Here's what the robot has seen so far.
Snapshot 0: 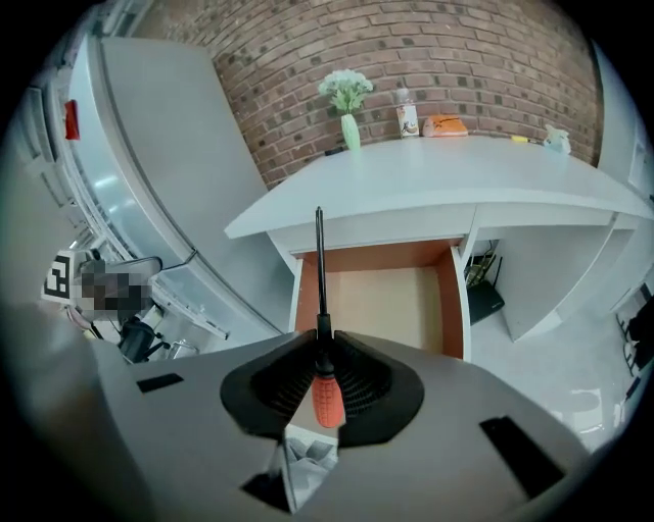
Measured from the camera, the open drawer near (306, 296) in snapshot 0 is 312 millimetres away.
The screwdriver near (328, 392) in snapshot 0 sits 98 millimetres from the camera.
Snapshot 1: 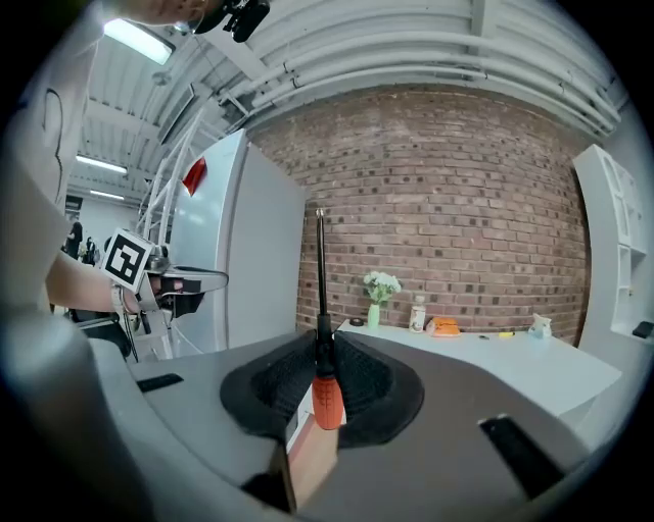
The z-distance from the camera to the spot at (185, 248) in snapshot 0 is 338 millimetres.
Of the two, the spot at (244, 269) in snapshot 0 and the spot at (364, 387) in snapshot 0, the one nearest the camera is the spot at (364, 387) in snapshot 0.
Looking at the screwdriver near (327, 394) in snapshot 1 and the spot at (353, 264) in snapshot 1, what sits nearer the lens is the screwdriver near (327, 394) in snapshot 1.
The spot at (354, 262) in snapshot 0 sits 326 millimetres from the camera.
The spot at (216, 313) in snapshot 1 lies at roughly 414 millimetres from the camera.
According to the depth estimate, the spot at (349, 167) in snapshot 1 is 903 millimetres from the camera.
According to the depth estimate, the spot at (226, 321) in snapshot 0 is 636 millimetres from the camera.
